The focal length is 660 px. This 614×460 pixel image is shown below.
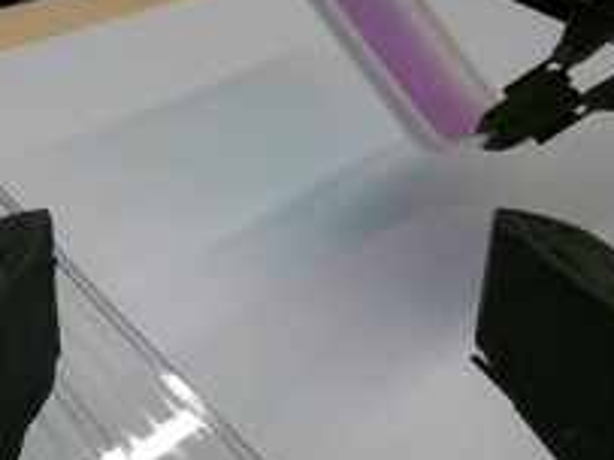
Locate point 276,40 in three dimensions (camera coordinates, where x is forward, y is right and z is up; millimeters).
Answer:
(502, -24, 143)

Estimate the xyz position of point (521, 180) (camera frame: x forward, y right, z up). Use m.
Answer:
(0.425, 0.131, 0.030)

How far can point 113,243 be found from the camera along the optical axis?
318 mm

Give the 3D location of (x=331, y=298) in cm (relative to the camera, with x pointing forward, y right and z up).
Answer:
(32.1, 1.1, -3.3)

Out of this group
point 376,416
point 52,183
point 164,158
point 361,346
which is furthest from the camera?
point 164,158

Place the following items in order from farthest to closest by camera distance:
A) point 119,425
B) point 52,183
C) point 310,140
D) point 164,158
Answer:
point 310,140 > point 164,158 > point 52,183 > point 119,425

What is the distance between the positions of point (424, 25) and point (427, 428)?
7.45 inches

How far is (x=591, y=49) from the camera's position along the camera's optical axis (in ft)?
0.923

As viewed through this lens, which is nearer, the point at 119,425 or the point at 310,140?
the point at 119,425

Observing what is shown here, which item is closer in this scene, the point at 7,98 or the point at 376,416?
the point at 376,416

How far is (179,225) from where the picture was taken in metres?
0.337

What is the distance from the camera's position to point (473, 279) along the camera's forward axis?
13.78 inches

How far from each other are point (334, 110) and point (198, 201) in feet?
0.444

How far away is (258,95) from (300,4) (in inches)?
5.97

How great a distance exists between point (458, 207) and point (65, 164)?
0.738ft

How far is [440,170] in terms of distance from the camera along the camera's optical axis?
0.416 metres

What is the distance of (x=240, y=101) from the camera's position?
0.433 metres

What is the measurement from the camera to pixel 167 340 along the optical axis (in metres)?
0.282

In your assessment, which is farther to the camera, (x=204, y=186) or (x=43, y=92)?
(x=43, y=92)

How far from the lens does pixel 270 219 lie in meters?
0.354

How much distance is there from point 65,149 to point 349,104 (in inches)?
7.60

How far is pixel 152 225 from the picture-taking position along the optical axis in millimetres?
333

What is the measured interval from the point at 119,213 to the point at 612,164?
323mm
